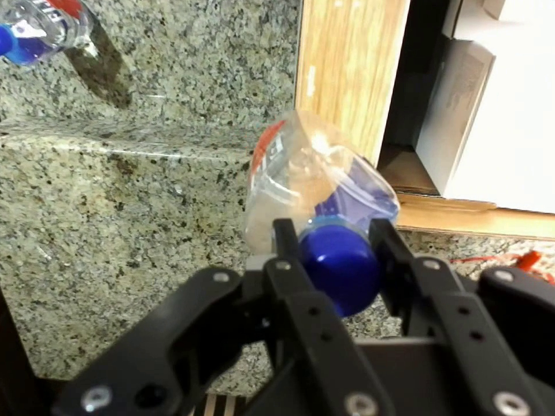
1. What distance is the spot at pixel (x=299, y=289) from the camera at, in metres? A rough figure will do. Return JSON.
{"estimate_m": 0.12}
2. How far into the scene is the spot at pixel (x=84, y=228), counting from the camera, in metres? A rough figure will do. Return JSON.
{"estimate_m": 0.60}
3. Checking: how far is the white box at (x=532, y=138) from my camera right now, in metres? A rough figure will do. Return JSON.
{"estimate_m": 0.39}
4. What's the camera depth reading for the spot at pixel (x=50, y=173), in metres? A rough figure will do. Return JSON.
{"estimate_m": 0.56}
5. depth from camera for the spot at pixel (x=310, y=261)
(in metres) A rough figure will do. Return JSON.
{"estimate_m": 0.15}
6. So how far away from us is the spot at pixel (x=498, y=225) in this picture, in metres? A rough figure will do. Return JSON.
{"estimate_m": 0.42}
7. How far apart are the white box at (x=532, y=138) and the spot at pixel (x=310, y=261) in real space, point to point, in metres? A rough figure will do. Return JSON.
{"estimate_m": 0.34}
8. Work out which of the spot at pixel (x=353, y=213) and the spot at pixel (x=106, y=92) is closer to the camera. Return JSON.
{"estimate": "spot at pixel (x=353, y=213)"}
